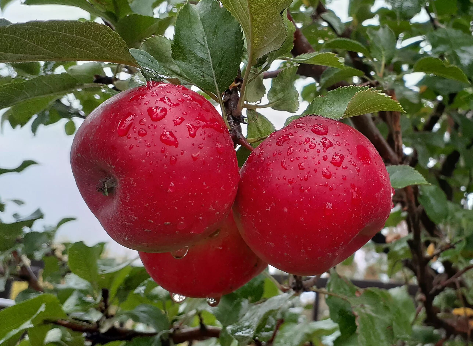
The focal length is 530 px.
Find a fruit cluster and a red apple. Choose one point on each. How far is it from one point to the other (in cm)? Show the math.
Fruit cluster: at (201, 183), depth ~ 23.2 cm
Red apple: at (155, 167), depth ~ 22.5 cm
Offset in the image plane ~ 2.0 cm
Depth offset = 23.2 - 22.5 = 0.7 cm
Straight-line distance = sqrt(offset in the image plane**2 + depth offset**2) = sqrt(2.0**2 + 0.7**2) = 2.1 cm
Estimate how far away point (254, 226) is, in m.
0.255
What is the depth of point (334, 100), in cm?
27.6
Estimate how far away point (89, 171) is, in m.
0.253
